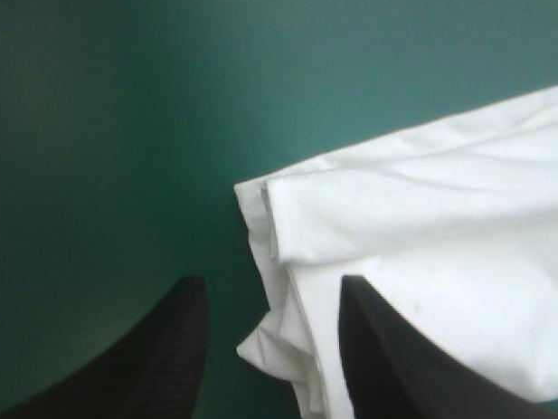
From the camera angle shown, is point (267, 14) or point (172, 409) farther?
point (267, 14)

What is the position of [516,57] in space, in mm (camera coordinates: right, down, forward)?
(121, -78, 229)

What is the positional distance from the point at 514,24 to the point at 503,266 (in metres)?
0.123

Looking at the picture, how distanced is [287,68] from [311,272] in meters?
0.106

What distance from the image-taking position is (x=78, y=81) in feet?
0.756

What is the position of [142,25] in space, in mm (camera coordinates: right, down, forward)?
(-71, -96, 230)

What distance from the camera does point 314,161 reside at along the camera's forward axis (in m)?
0.229

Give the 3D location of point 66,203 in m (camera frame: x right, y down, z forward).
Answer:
(-0.110, -0.003, 0.231)

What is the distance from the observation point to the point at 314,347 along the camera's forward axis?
20.5 cm

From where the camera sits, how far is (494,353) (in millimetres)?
224

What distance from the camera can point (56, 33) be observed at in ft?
0.755

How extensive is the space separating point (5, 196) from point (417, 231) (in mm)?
211

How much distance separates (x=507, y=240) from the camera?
225 millimetres

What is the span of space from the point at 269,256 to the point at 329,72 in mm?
100

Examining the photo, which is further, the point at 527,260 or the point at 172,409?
the point at 527,260

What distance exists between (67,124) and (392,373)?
213 millimetres

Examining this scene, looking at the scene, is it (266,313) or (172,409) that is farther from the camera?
(266,313)

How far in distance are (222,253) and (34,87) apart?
131 millimetres

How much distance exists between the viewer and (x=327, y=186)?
8.89 inches

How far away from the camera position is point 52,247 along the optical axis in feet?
0.759

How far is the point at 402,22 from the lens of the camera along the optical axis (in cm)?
22.9
